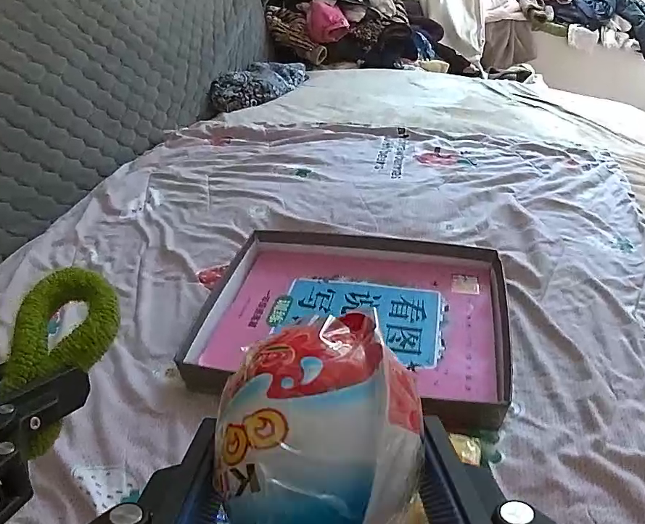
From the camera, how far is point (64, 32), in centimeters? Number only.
75.7
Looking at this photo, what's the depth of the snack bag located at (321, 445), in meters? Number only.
0.078
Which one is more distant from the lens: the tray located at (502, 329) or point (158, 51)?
point (158, 51)
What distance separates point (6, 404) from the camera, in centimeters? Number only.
12.7
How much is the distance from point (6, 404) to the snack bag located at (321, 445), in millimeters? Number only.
127
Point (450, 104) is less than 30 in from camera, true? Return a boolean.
false
